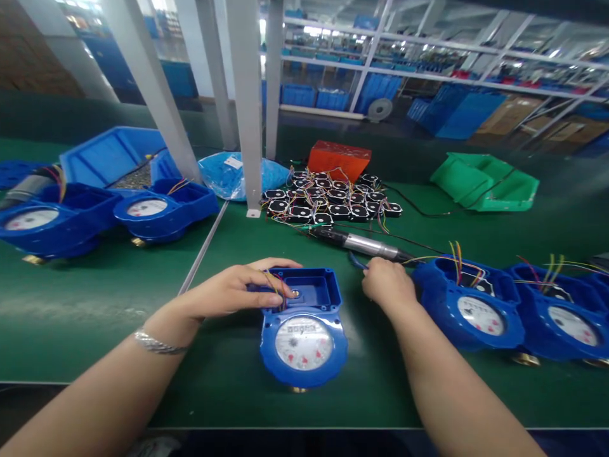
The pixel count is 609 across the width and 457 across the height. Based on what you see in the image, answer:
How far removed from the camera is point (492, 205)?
1.806 feet

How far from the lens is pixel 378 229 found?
0.474 meters

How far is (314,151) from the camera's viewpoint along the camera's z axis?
0.553 meters

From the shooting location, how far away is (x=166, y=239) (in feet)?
1.196

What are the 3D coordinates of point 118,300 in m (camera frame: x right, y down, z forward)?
(-0.268, 0.138, 0.278)

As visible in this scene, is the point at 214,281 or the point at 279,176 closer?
the point at 214,281

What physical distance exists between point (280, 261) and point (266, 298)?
6.6cm

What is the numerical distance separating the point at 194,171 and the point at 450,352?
0.559 m

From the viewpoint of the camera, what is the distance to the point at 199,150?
1.860 feet

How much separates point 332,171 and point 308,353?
0.550 metres

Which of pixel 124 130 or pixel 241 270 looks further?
pixel 124 130

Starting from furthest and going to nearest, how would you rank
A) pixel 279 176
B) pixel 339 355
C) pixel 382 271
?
1. pixel 279 176
2. pixel 382 271
3. pixel 339 355

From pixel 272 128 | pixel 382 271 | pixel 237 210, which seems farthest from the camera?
pixel 272 128

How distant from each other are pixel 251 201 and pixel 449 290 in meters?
0.394

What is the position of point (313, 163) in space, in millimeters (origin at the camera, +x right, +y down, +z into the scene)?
(25, -248, 580)

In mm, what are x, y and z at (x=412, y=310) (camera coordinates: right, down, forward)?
(133, 136, 255)

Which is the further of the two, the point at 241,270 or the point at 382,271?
the point at 382,271

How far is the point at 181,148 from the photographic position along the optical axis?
366 mm

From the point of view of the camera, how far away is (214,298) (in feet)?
0.642

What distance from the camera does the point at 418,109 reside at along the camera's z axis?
13.615 ft

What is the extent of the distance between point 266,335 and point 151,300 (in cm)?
21.1

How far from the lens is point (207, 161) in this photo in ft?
1.552

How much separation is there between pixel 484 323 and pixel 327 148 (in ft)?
1.858
